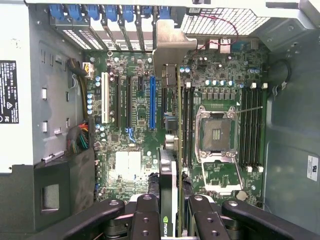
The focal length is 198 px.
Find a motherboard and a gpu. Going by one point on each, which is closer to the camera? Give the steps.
Motherboard: at (130, 160), depth ≈ 35.2 cm
Gpu: at (168, 172), depth ≈ 13.6 cm
Depths: 13.6 < 35.2
Closer: gpu
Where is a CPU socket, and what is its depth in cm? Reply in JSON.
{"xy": [217, 132], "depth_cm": 35.5}
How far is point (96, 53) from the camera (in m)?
0.341
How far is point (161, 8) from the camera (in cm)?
22.1
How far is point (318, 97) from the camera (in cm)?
23.7
